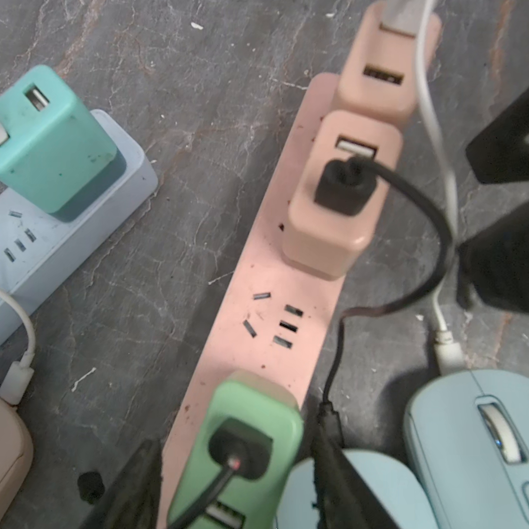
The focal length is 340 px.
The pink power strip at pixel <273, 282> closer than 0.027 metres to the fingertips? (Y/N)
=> N
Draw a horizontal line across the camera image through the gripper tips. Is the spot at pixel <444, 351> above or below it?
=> Above
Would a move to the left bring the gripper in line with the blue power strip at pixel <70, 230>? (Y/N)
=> Y
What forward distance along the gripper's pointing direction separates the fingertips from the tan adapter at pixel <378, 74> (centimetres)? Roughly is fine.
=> 6 centimetres
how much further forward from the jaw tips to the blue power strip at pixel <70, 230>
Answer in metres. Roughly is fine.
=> 0.09 metres
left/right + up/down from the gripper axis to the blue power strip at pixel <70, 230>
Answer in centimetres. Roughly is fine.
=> Left 8 centimetres, up 3 centimetres
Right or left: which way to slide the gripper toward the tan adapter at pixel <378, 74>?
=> Right
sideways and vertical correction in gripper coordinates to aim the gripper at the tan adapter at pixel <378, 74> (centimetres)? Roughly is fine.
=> Right 5 centimetres, up 9 centimetres
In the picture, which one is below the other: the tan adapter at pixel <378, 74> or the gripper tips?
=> The gripper tips
